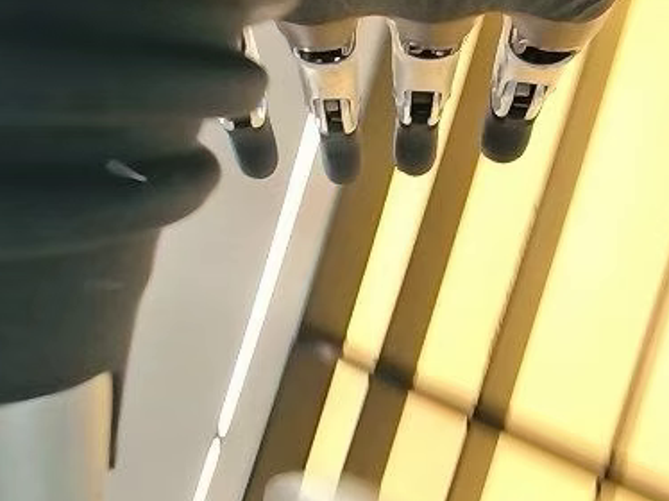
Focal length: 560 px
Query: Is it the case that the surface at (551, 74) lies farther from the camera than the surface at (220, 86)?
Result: Yes.
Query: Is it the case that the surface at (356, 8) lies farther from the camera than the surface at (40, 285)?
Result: Yes.
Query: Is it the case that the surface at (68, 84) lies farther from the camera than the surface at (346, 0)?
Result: No.
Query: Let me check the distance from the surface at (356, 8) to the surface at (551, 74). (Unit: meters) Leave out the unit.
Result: 0.060
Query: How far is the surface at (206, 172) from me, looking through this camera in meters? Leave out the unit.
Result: 0.065
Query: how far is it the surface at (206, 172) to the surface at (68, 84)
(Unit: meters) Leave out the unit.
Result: 0.018
